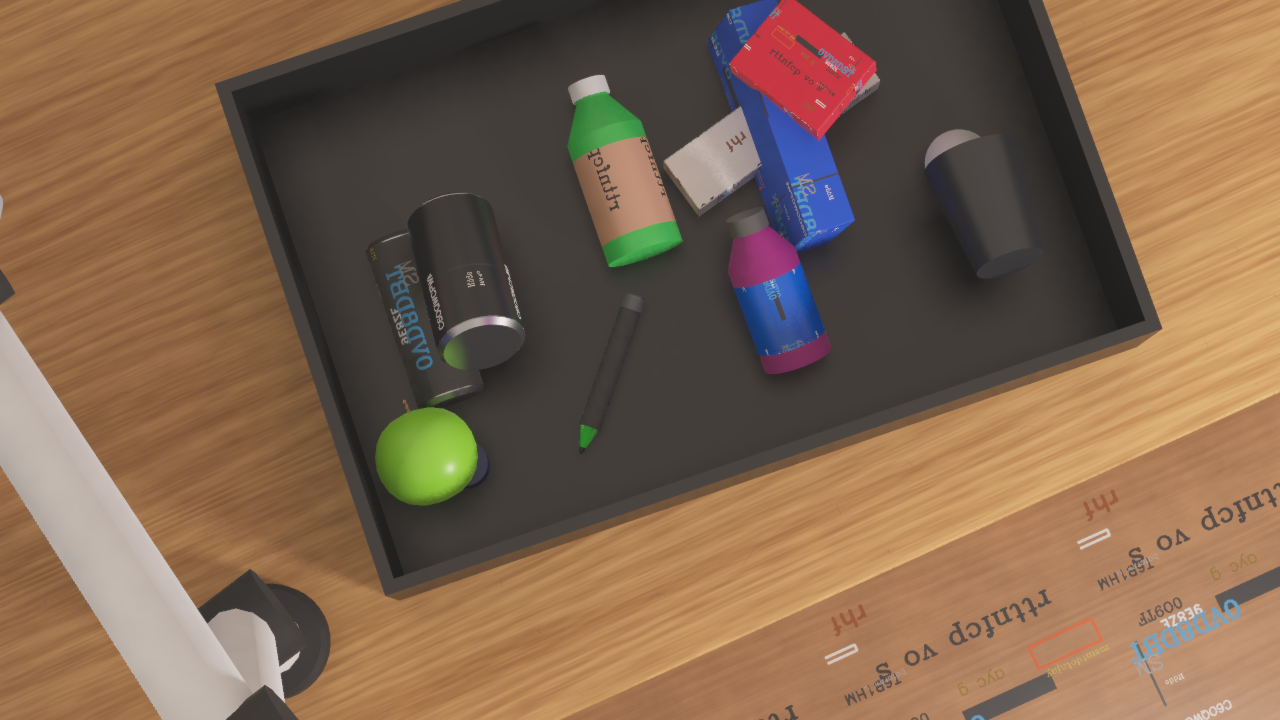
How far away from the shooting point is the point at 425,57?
7.549 feet

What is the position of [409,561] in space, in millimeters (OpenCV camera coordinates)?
(-177, 154, 2277)

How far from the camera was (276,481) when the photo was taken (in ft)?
7.505

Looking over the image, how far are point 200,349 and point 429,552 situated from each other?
0.781 ft

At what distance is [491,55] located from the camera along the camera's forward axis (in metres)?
2.319

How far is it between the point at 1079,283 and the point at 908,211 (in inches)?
5.63

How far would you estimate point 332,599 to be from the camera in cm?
227.7

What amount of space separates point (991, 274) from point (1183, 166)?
0.686ft

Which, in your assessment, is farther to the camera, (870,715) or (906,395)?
(870,715)

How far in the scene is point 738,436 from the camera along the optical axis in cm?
228.6

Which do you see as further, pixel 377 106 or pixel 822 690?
pixel 822 690

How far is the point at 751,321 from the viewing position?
7.362 ft

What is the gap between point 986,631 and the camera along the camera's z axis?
288.9cm

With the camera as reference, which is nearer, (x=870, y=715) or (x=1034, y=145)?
(x=1034, y=145)

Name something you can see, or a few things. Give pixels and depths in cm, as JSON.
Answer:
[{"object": "can", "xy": [465, 281], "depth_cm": 216.9}]

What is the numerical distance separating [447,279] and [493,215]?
0.262 ft

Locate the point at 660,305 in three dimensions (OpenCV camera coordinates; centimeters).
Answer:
(1.6, -4.2, 229.7)

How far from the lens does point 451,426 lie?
2194 mm
